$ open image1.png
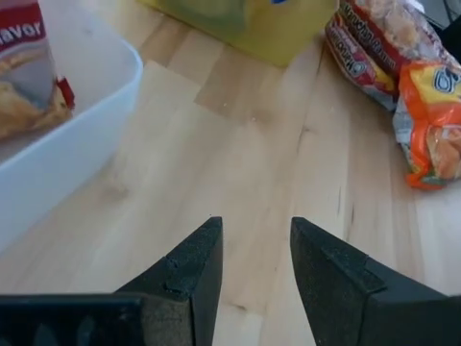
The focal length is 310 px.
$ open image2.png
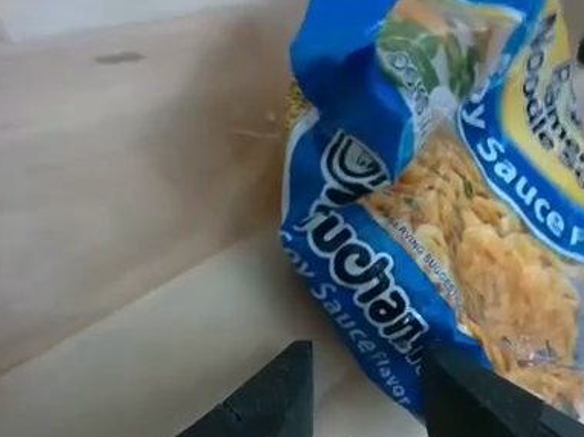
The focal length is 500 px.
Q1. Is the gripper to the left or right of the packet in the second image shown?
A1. left

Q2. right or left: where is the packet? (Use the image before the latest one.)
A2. right

